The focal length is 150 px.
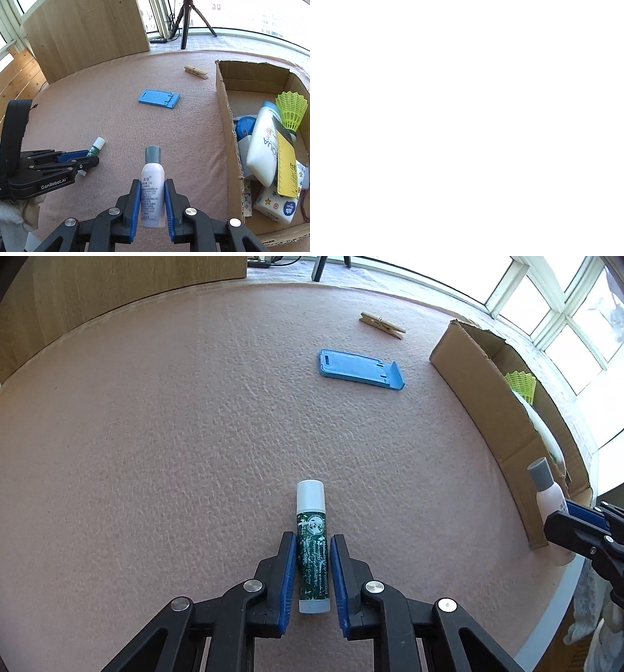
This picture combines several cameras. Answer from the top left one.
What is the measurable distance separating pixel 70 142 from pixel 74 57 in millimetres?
425

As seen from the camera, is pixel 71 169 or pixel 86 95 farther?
pixel 86 95

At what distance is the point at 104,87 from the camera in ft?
1.204

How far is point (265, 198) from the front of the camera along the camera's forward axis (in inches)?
4.08

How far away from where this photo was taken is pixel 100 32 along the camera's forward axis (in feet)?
1.369

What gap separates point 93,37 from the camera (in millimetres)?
433

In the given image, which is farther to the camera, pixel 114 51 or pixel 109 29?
pixel 114 51

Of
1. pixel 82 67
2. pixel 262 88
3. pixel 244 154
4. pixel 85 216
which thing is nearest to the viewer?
pixel 244 154

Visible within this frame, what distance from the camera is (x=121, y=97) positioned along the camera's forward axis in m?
0.314

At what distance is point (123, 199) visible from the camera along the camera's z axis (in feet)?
0.299

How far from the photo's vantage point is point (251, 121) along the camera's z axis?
174 millimetres

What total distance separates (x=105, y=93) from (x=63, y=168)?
0.784 ft

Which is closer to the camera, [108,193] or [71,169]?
[71,169]

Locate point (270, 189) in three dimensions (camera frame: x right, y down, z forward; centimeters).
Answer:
(12.4, 6.1, 10.6)

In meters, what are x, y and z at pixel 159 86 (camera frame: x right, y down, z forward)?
(0.010, -0.086, 0.305)

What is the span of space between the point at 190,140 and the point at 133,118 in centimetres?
11.1

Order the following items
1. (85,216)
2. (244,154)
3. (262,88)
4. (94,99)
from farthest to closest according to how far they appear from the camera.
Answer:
(94,99) → (262,88) → (85,216) → (244,154)

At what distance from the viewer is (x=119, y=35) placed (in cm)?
42.3

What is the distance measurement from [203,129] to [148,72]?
0.712ft

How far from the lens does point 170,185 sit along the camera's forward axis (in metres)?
0.106

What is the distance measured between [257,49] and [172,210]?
0.549 metres

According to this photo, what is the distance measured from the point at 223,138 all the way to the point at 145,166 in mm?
134

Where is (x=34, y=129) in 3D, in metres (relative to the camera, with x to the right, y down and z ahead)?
(-0.411, -0.005, 0.370)
